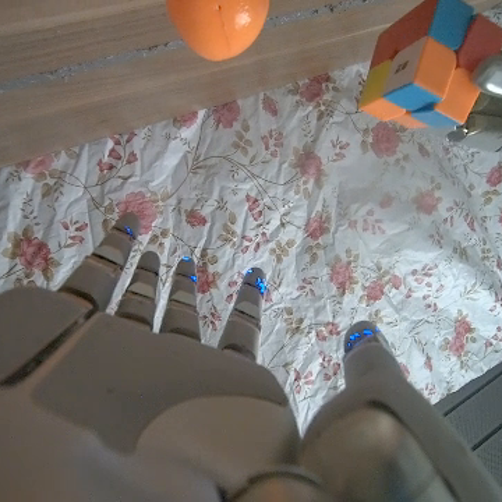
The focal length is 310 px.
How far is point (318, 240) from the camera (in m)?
0.692
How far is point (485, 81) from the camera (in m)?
0.177
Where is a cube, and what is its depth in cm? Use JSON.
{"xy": [423, 67], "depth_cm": 17.5}
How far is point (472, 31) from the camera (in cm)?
17.4
